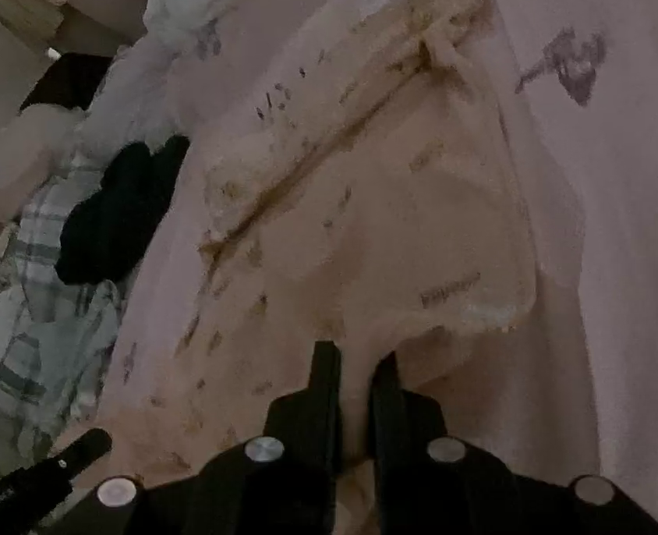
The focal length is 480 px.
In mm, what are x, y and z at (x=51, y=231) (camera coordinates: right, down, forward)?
(-596, -71, 916)

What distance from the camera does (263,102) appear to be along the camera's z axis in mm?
572

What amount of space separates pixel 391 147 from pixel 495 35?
0.091 meters

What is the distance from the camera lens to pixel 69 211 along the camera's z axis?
95.1 centimetres

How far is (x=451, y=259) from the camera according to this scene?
7.86 inches

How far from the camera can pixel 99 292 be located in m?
0.757

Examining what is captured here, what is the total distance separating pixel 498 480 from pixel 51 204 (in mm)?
1109

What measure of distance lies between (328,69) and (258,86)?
0.762ft

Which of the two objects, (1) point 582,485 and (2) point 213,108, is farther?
(2) point 213,108

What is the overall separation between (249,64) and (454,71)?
536mm

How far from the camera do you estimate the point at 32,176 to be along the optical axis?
99.7 cm

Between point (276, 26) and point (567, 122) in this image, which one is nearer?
point (567, 122)

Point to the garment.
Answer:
(403, 210)

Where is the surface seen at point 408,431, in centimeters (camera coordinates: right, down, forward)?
(1.4, 3.1, 8.6)

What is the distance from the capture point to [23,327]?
2.673 feet

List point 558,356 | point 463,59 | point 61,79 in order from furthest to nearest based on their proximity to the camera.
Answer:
point 61,79
point 463,59
point 558,356

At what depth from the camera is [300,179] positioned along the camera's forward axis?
14.19 inches

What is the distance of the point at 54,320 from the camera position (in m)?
0.820
